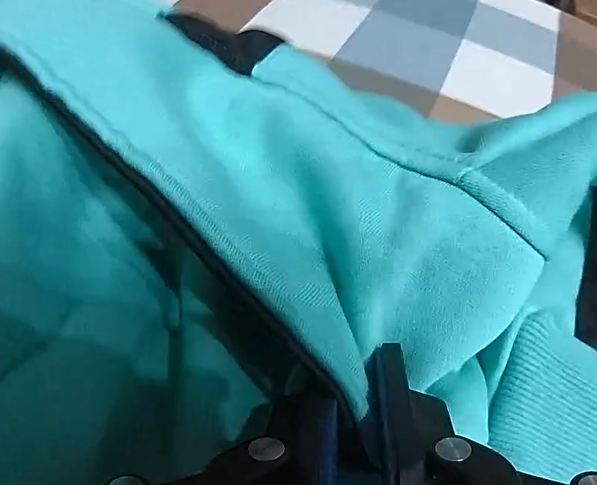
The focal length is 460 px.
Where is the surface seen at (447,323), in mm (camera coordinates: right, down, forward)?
(39, 22, 116)

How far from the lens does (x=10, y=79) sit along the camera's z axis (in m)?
0.142

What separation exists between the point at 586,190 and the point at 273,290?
0.105 m

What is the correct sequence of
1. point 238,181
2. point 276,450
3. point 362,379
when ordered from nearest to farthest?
point 276,450
point 362,379
point 238,181

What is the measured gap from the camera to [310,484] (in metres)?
0.071

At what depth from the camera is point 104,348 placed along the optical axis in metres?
0.137

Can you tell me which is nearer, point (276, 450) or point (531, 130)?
point (276, 450)

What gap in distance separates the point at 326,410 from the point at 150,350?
0.071 m

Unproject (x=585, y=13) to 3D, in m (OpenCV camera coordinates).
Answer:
(0.591, -0.491, 0.746)

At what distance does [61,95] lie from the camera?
0.126 metres

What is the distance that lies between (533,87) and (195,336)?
218 millimetres

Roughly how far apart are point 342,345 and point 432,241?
4.2 centimetres

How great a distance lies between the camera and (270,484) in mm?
72

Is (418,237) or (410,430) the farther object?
(418,237)

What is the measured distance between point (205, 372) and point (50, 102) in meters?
0.100

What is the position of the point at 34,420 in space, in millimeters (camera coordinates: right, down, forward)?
(-85, 55, 120)

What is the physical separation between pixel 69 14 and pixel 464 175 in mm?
162

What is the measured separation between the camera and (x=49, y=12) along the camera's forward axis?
0.495 ft

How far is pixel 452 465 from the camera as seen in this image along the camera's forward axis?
6.8cm

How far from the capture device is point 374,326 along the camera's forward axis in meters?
0.116

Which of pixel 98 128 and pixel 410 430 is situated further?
pixel 98 128

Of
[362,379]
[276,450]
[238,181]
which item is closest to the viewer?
[276,450]

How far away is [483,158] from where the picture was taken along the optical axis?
0.459ft
